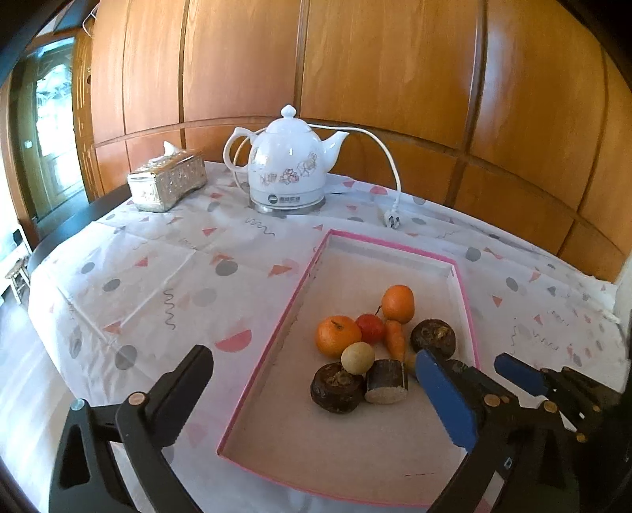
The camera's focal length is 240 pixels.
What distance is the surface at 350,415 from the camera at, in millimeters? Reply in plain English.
The camera is separated from the surface at 350,415 by 168 millimeters.
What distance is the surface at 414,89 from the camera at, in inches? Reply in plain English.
The distance between the lens and the surface at 414,89 is 13.8 inches.
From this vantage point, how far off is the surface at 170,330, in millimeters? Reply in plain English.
The distance between the lens and the surface at 170,330 is 217 millimeters.
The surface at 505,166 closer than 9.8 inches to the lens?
no
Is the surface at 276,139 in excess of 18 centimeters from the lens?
yes
